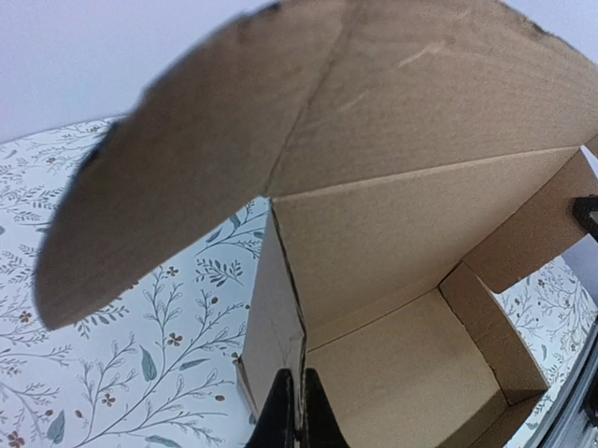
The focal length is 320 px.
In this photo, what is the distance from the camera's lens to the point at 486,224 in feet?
0.740

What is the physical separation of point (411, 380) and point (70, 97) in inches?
24.16

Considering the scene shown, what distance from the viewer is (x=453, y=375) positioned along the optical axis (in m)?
0.291

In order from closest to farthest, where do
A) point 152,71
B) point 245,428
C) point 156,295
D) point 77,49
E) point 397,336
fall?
point 245,428 < point 156,295 < point 397,336 < point 77,49 < point 152,71

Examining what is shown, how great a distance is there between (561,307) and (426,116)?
0.565 meters

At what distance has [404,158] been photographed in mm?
90

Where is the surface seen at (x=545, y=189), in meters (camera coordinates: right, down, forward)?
(0.208, -0.025, 0.210)

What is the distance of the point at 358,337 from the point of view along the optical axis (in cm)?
30.9

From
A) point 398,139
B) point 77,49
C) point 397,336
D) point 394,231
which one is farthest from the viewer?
point 77,49

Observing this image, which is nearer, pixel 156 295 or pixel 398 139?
pixel 398 139

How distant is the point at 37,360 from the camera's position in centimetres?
21.2

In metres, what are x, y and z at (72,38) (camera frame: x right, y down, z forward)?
(-0.329, -0.266, 0.336)

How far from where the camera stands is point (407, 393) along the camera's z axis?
0.904 ft

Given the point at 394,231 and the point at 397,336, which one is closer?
the point at 394,231

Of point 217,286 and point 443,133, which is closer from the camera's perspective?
point 443,133

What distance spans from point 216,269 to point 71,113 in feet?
1.242

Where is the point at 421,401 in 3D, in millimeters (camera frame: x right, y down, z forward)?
(127, 185, 270)

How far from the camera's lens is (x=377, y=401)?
10.53 inches

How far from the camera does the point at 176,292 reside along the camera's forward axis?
30.2cm

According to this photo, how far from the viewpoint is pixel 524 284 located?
41.9 centimetres

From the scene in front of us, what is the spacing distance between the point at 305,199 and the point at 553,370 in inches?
19.43

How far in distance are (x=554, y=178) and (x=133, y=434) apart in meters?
0.409

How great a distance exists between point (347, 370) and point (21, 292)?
352mm
